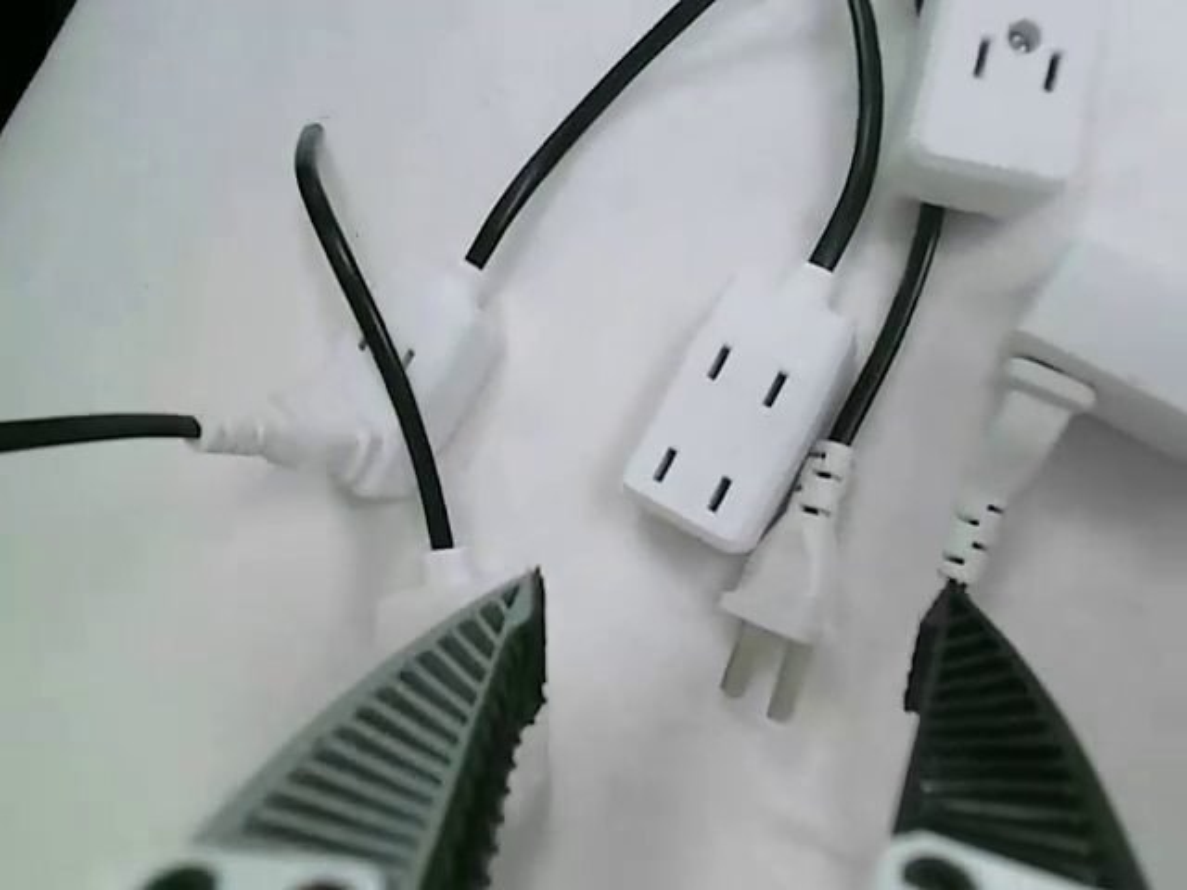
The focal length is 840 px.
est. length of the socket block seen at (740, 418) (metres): 0.053
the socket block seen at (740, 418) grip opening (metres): 0.028
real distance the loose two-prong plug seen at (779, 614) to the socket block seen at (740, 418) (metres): 0.036
